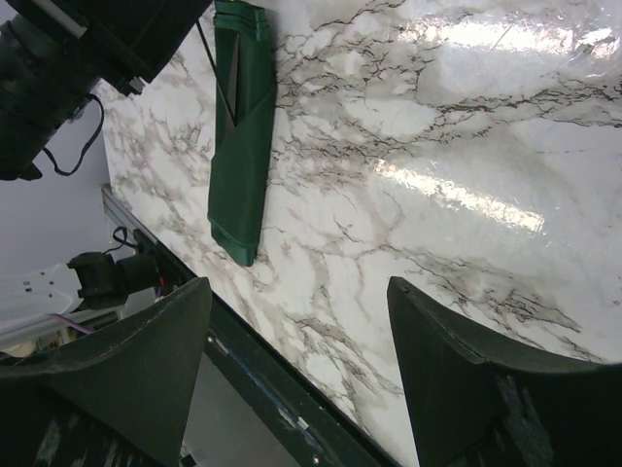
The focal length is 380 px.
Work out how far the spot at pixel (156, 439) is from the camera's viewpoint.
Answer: 9.8 centimetres
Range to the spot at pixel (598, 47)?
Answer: 17.1 centimetres
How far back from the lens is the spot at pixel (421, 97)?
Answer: 23.9 centimetres
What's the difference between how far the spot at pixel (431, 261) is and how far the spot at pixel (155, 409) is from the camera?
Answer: 16.8 centimetres
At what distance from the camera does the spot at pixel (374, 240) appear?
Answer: 29.8 centimetres
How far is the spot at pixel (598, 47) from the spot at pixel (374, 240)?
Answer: 17.5 centimetres
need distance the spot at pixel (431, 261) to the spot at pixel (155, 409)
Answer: 20.9 centimetres
